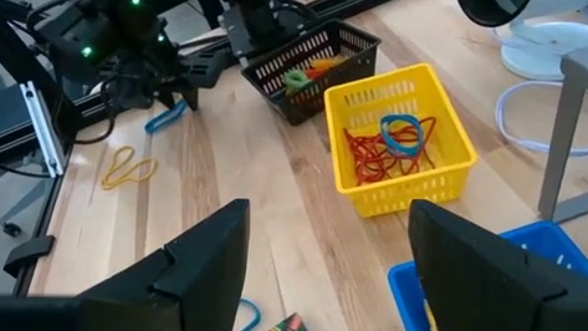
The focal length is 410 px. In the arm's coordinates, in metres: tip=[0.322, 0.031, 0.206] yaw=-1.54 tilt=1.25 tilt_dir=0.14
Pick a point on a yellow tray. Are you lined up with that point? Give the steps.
Yellow tray: at (405, 90)
Going straight down, the gripper lands: below the picture
Gap right in the picture ≈ 0.060 m
Gap up in the picture ≈ 0.302 m
Picture right, in the arm's axes = (cos(yaw), sin(yaw)) = (cos(-1.54), sin(-1.54)) = (0.031, -1.000)
Picture up, in the arm's axes = (-sin(yaw), cos(yaw)) = (1.000, 0.031)
Move = gap right × picture right + gap up × picture up = 0.060 × (0.031, -1.000) + 0.302 × (1.000, 0.031) = (0.304, -0.051) m
Goal = tip + move = (0.322, 0.031) + (0.304, -0.051) = (0.626, -0.020) m
Distance to move = √(0.304² + (-0.051)²) = 0.308 m
Lined up (within 0.02 m)? 0.308 ≥ 0.02, so no
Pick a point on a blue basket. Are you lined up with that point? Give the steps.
Blue basket: at (543, 238)
Going straight down, the gripper lands: below the picture
Gap right in the picture ≈ 0.105 m
Gap up in the picture ≈ 0.090 m
Picture right, in the arm's axes = (cos(yaw), sin(yaw)) = (cos(-1.54), sin(-1.54)) = (0.031, -1.000)
Picture up, in the arm's axes = (-sin(yaw), cos(yaw)) = (1.000, 0.031)
Move = gap right × picture right + gap up × picture up = 0.105 × (0.031, -1.000) + 0.090 × (1.000, 0.031) = (0.093, -0.102) m
Goal = tip + move = (0.322, 0.031) + (0.093, -0.102) = (0.415, -0.071) m
Distance to move = √(0.093² + (-0.102)²) = 0.138 m
Lined up (within 0.02 m)? 0.138 ≥ 0.02, so no
